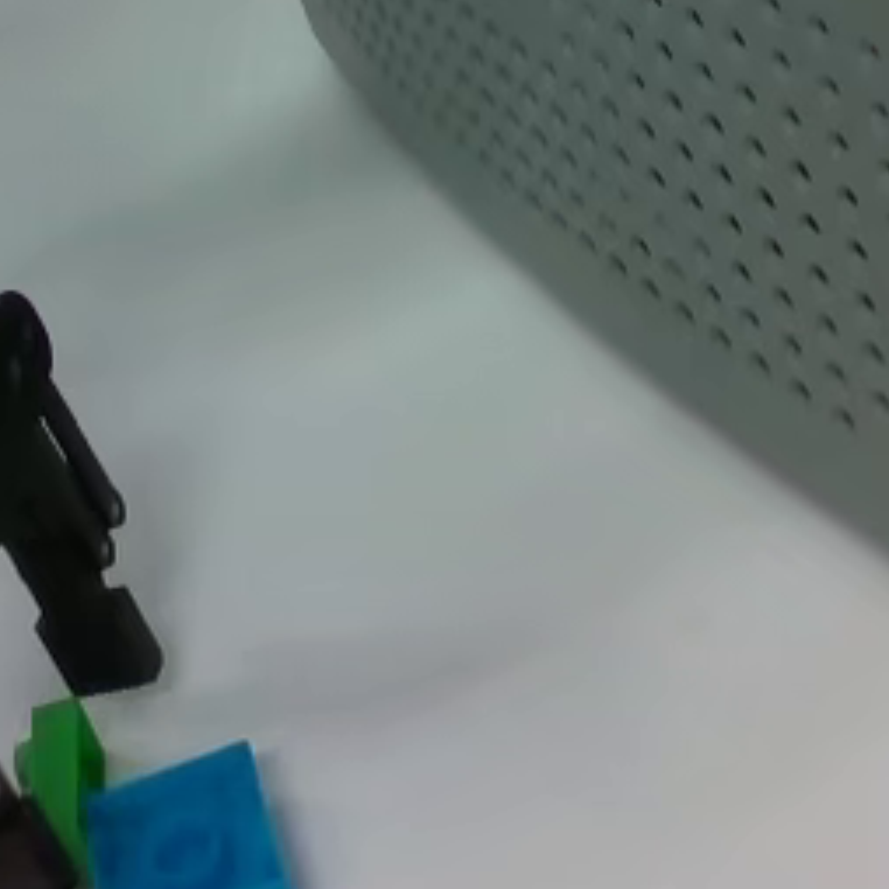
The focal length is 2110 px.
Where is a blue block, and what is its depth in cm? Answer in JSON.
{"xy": [187, 859], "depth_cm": 35.9}
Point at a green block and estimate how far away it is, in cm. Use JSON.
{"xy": [61, 757], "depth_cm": 38.0}
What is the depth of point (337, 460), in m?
0.44
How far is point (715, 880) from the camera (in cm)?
33.7
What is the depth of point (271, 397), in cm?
46.8
